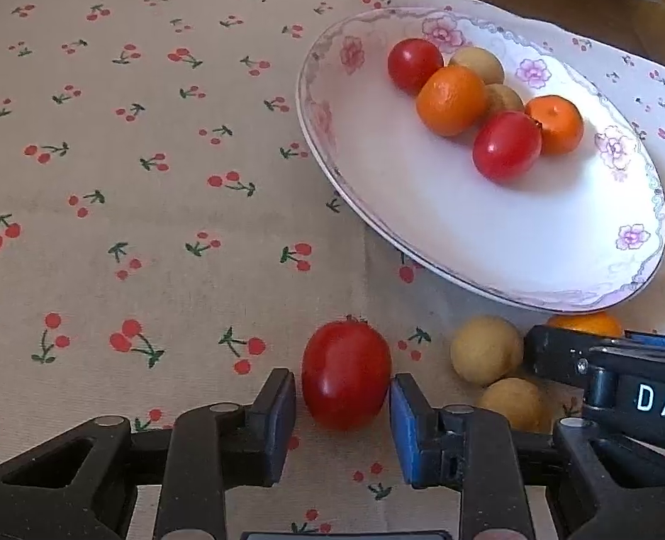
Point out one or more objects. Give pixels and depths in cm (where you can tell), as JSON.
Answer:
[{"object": "cherry-print cloth", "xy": [64, 209], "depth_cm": 18.7}, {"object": "white flowered plate", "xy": [527, 238], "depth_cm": 22.8}, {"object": "red tomato", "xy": [347, 384], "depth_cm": 14.9}, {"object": "orange", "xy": [586, 322]}]

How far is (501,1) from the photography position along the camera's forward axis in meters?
0.864

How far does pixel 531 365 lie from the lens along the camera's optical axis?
0.191 m

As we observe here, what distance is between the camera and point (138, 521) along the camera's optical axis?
138mm

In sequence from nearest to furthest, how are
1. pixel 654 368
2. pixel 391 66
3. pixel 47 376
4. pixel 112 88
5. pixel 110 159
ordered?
pixel 654 368 → pixel 47 376 → pixel 110 159 → pixel 112 88 → pixel 391 66

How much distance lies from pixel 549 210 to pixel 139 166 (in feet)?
0.619

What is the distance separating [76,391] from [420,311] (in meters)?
0.129

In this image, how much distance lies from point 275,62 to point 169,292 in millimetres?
144

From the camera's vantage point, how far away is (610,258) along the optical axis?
0.718ft

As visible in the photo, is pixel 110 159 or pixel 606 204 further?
pixel 606 204

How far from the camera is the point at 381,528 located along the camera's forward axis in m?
0.159

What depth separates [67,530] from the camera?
59mm

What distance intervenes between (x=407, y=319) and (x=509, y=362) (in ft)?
0.142

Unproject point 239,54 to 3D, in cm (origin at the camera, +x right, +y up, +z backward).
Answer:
(-4.9, 11.2, -25.9)

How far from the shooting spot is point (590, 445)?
0.086m

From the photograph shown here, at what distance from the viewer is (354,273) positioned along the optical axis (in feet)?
0.673

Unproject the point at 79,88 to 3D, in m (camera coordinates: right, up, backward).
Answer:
(-0.120, 0.085, -0.221)
